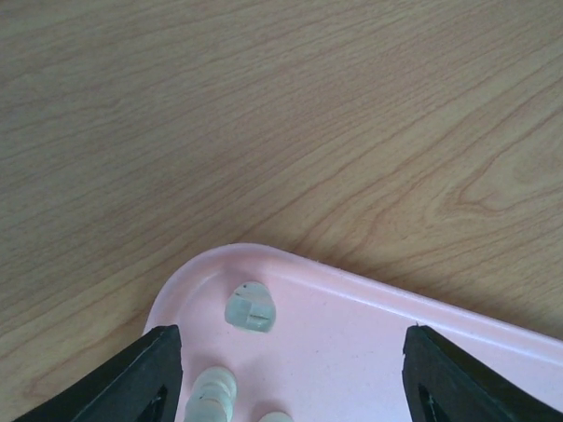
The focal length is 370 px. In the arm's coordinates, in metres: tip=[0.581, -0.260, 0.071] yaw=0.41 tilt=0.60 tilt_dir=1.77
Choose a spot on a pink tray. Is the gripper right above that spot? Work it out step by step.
Pink tray: pixel (326, 367)
Where the gripper would land: (275, 324)
Offset right in the image ≈ 0.021 m
Offset up in the image ≈ -0.018 m
Image right, in the arm's axes = (cos(yaw), sin(yaw)) = (cos(0.41), sin(0.41)) = (0.917, 0.399)
Image up, in the arm's axes = (-sin(yaw), cos(yaw)) = (-0.399, 0.917)
Move = offset right × image right + offset up × image up = 0.021 × (0.917, 0.399) + (-0.018) × (-0.399, 0.917) = (0.026, -0.008) m
Goal = tip + move = (0.581, -0.260) + (0.026, -0.008) = (0.607, -0.268) m
Distance to move = √(0.026² + (-0.008)²) = 0.027 m
Lined up (within 0.02 m)? 0.027 ≥ 0.02, so no
